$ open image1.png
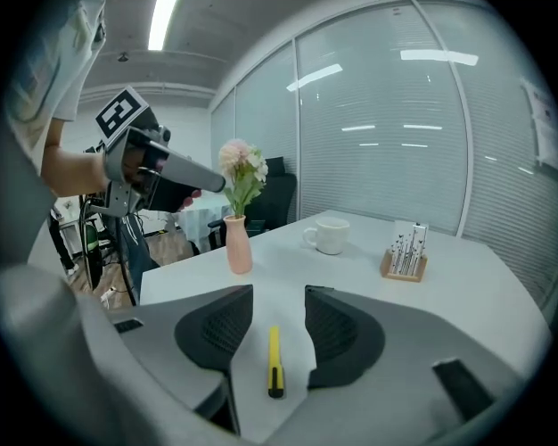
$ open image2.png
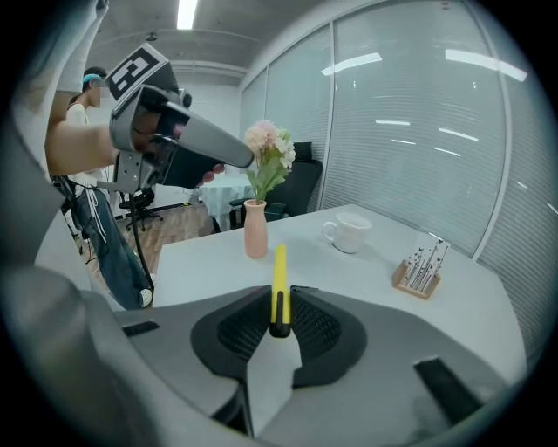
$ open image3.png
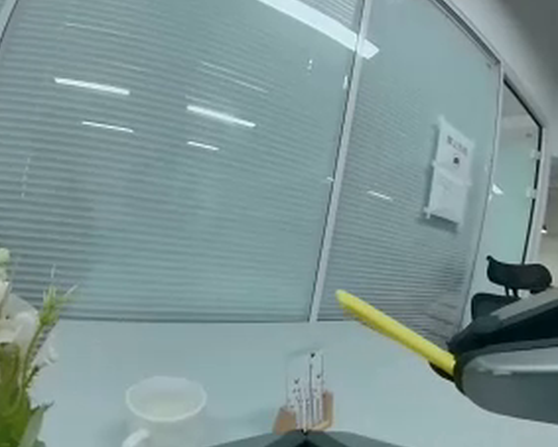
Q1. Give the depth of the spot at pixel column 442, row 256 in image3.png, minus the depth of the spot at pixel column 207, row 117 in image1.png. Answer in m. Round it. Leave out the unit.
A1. -0.85

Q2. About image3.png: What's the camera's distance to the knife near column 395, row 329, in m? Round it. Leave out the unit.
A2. 0.12

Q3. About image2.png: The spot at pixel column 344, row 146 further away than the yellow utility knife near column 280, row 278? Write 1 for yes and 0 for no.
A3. 1

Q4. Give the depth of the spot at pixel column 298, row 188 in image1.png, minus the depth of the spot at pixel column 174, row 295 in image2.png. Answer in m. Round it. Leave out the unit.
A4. 0.91

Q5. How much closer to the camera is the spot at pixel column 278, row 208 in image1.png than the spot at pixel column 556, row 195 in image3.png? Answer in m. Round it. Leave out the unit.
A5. 2.09

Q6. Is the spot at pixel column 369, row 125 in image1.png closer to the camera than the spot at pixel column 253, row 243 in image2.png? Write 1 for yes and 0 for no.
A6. 0

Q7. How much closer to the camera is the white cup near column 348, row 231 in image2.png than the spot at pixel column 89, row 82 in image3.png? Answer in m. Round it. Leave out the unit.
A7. 0.41

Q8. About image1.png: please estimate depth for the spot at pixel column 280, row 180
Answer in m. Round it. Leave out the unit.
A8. 1.10

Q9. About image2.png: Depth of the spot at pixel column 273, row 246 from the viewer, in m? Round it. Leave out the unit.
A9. 0.36

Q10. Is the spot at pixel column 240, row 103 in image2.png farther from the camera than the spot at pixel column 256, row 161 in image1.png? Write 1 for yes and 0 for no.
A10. 1

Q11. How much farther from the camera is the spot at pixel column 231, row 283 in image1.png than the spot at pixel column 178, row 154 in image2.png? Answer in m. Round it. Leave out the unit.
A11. 0.15

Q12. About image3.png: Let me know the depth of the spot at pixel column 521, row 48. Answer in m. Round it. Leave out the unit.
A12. 1.75

